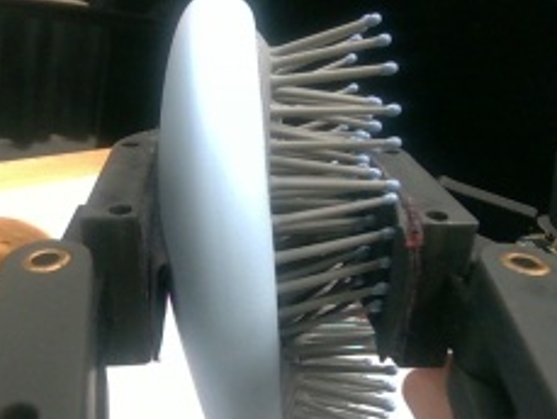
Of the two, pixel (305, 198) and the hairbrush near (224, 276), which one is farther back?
Pixel (305, 198) is further away.
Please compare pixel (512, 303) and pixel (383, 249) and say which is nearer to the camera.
Pixel (512, 303) sits closer.
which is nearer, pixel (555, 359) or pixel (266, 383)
Pixel (555, 359), it seems.
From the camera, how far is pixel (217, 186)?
8.2 centimeters.
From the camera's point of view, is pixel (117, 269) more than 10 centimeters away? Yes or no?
no
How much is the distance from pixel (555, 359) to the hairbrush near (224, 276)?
Approximately 4.6 centimeters.
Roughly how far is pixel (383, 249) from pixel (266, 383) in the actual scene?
The distance is about 3.3 centimeters.
